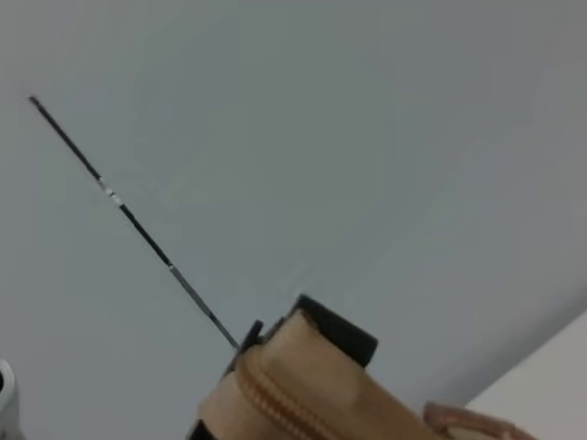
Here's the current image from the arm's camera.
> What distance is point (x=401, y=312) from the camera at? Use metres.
0.686 metres
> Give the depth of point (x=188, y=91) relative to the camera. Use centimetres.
62.6 centimetres
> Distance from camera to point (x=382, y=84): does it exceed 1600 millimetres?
no
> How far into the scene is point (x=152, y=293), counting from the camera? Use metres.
0.657 metres
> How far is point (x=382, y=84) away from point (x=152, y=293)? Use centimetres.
22.4 centimetres
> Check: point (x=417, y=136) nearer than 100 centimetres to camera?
yes
